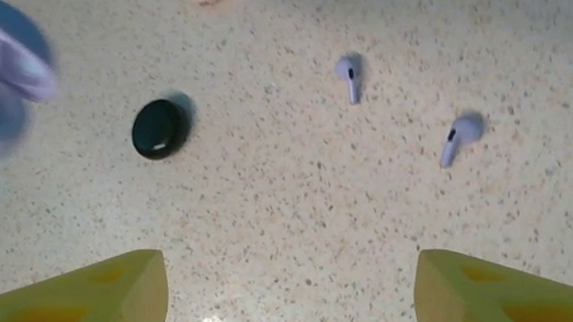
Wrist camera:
Q1. If every pixel's x were replaced by width minus x, which side would the glossy round black case seen at x=156, y=129 land on, left or right?
A1. right

Q2. Measuring sideways from the glossy round black case seen at x=156, y=129, which edge of the frame, right or left, could a ruler reach in the shortest distance?
A2. left

